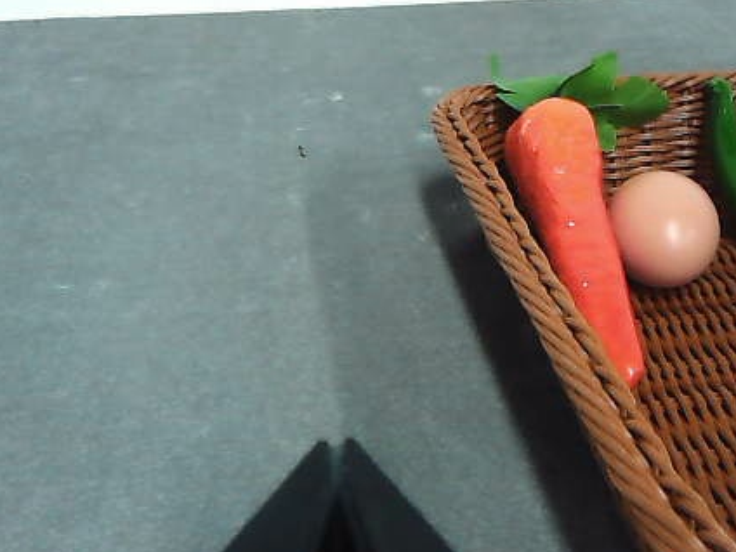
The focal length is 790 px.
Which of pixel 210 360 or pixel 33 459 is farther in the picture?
pixel 210 360

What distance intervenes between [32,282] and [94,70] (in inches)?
10.98

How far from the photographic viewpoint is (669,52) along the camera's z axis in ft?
2.02

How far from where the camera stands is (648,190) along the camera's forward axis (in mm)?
334

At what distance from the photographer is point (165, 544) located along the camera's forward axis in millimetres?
249

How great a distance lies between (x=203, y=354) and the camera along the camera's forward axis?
0.32m

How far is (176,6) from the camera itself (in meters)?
0.70

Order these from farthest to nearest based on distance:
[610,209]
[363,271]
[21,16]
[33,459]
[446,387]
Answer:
[21,16] → [363,271] → [610,209] → [446,387] → [33,459]

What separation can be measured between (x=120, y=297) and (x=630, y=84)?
26.4 cm

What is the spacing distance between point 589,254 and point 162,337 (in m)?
0.18

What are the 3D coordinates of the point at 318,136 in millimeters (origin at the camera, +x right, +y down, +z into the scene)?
(-31, -88, 495)

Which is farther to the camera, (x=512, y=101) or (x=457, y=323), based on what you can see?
(x=512, y=101)

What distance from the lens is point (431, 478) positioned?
0.891 ft

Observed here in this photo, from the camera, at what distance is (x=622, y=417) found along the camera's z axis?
208 millimetres

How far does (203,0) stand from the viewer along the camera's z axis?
0.70m

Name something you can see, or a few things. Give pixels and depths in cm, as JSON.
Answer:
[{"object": "basket", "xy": [603, 429], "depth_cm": 20.6}]

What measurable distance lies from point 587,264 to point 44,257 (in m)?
0.25

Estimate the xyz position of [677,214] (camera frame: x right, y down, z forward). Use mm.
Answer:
(124, -25, 323)
